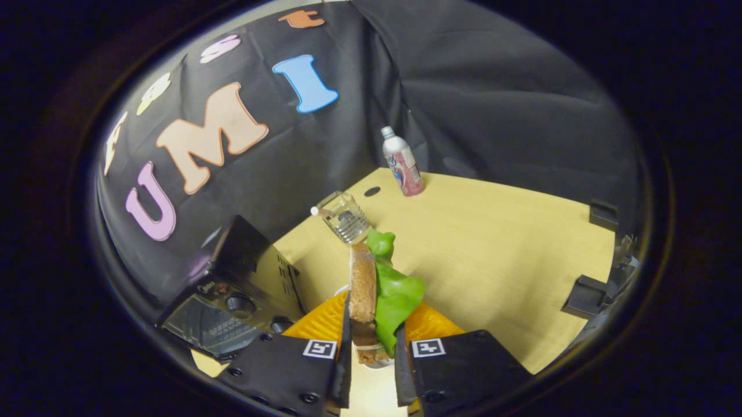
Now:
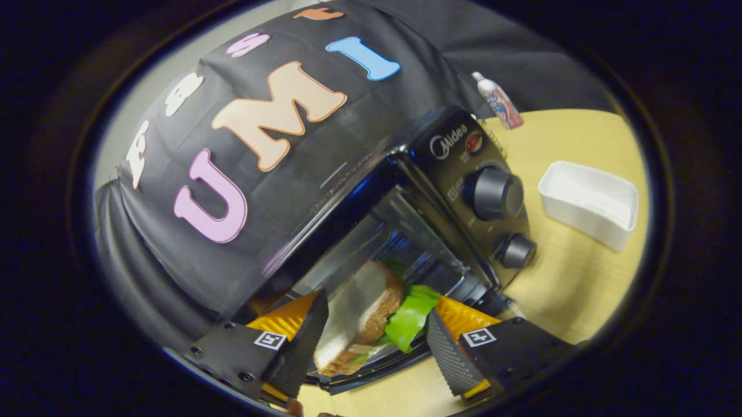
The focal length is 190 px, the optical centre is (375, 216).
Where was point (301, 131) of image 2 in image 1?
[221, 162]
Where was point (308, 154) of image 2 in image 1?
[224, 183]
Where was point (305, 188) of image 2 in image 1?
[217, 212]
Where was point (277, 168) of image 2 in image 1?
[198, 192]
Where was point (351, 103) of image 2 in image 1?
[271, 137]
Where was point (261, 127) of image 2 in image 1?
[190, 153]
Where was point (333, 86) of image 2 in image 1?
[259, 116]
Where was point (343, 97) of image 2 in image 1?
[265, 130]
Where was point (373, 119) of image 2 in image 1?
[285, 156]
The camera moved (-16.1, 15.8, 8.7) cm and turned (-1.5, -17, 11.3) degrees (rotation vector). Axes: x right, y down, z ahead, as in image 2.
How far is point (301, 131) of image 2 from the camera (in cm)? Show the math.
Match in image 1: (221, 162)
Lens distortion: too large to triangulate
Depth by eye ≈ 48.0 cm
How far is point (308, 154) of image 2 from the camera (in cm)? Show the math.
Match in image 1: (224, 183)
Lens distortion: too large to triangulate
Depth by eye ≈ 51.0 cm
